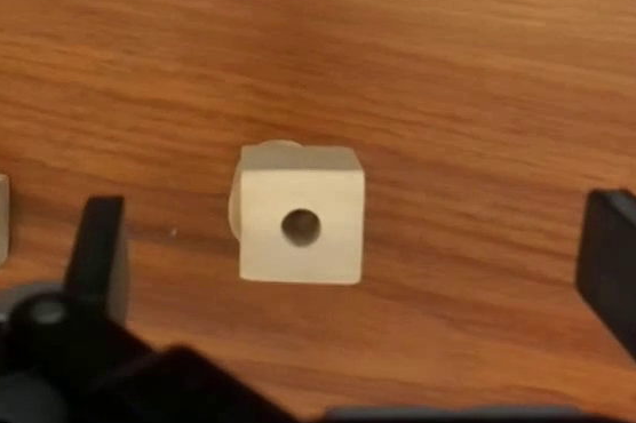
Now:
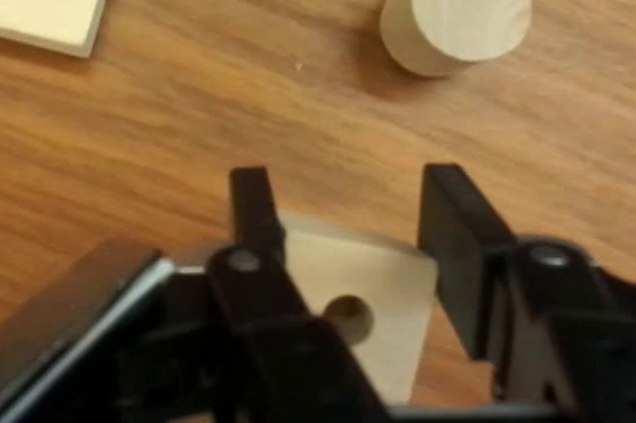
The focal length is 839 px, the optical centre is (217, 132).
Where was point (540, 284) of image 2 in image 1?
on the gripper
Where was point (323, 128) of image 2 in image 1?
[204, 278]
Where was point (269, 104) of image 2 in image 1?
[158, 267]
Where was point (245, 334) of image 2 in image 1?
on the gripper
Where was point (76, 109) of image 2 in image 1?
hidden
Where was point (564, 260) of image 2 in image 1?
on the gripper
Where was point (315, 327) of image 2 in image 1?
on the gripper
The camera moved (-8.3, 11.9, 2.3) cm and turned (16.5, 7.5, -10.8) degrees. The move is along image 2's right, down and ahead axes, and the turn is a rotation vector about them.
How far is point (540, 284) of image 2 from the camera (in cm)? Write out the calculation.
Match in image 1: it moves with the camera, so can't triangulate
Depth by eye ≈ 11.7 cm
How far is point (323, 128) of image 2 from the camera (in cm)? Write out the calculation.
Match in image 1: (204, 278)
Lens distortion: small
Without the rotation = (204, 278) rotated by (-16.5, -7.5, 10.8) degrees = (31, 534)
Parallax in y = 534 − 128 = 406 px
Pixels from centre = 534 − 132 = 402 px
Depth = (focal length × move down − pixels from centre × move ahead) ÷ parallax = (839 × 11.9 − 402 × 2.3) ÷ 406 = (9984.1 − 924.6) ÷ 406 = 9059.5 ÷ 406 = 22.3 cm
